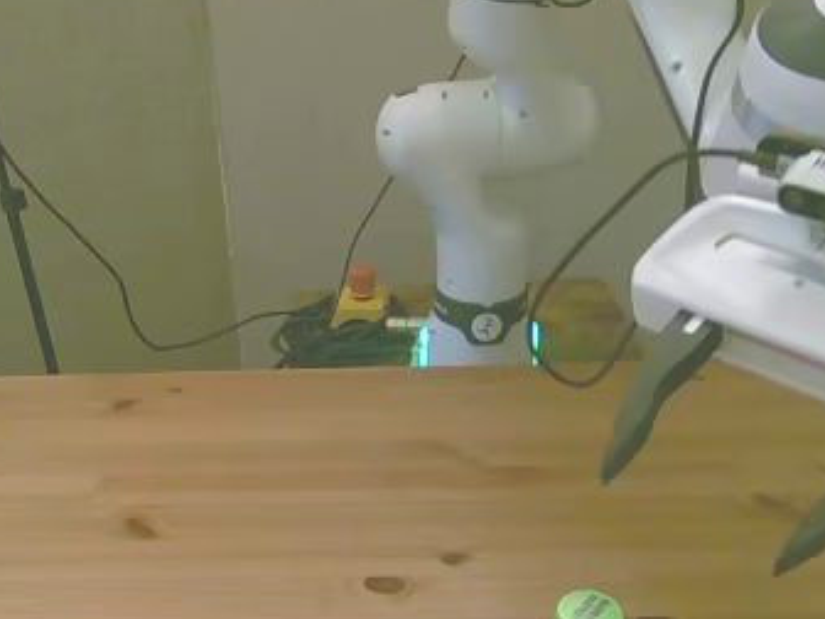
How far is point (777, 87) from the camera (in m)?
0.506
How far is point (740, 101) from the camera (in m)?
0.536
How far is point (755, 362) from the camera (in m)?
0.481
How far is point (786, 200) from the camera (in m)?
0.486
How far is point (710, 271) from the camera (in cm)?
48.6
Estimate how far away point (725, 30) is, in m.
0.655
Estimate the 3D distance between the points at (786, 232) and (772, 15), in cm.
12.4
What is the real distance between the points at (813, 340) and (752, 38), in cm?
18.5
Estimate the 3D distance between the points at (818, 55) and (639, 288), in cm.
14.7
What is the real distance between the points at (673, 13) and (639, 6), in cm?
2.6
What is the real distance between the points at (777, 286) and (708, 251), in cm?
4.2
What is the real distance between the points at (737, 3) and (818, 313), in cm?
32.1
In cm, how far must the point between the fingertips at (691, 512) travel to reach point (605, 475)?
4.6
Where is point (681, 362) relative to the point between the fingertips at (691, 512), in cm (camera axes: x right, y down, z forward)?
0.9, -7.0, 3.7
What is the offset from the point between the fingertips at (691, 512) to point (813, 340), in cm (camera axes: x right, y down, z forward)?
6.2, -7.9, 1.4
